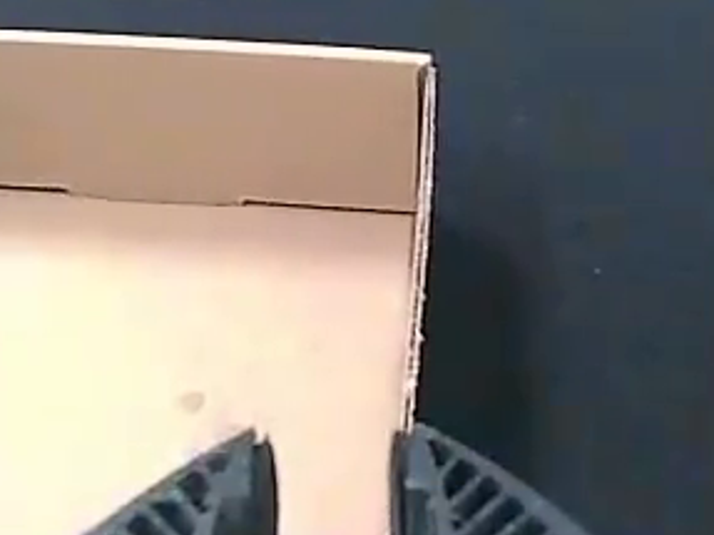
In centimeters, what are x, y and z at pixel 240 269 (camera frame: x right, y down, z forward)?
(-3.2, 0.1, 30.8)

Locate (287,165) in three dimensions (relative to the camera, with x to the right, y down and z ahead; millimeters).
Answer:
(-20, -29, 317)

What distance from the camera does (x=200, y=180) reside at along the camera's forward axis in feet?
1.06

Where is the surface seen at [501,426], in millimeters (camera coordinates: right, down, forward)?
(34, 38, 267)

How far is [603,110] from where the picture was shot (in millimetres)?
344

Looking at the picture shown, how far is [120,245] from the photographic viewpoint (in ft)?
1.04

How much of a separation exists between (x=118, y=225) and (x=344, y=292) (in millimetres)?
71

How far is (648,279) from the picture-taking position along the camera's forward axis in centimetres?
29.5

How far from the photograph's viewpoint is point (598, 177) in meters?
0.32

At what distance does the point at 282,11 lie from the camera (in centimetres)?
38.7

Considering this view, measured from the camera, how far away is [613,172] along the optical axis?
325mm

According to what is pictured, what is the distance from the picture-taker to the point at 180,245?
0.32 metres

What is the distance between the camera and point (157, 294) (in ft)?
0.99
